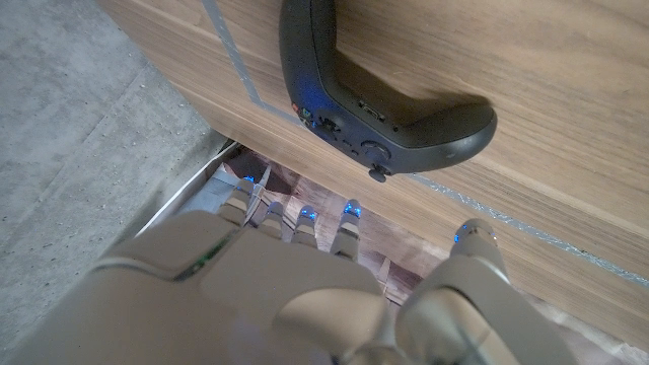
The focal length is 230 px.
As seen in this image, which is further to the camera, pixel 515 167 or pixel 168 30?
pixel 168 30

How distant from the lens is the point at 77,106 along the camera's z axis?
0.33m

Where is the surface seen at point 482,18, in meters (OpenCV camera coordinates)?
(0.076, -0.079, 0.112)

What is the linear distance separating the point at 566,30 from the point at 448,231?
339 mm

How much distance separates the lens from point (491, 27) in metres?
0.11

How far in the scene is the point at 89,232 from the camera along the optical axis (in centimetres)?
43.1

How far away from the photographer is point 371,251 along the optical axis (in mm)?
495

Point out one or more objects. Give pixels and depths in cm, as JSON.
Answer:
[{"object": "controller", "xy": [316, 86], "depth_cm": 14.6}]

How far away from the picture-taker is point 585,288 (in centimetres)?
32.7

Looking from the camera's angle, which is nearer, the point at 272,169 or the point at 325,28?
the point at 325,28

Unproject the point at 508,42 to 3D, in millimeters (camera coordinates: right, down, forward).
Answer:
(92, -70, 115)

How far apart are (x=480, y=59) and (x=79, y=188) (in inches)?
22.51

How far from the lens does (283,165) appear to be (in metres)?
0.56

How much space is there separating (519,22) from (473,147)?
6.3cm

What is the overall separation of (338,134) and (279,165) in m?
0.42

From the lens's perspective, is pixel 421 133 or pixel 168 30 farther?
pixel 168 30

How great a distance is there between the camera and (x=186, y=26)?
0.24 meters

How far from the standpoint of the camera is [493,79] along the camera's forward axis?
0.441 ft
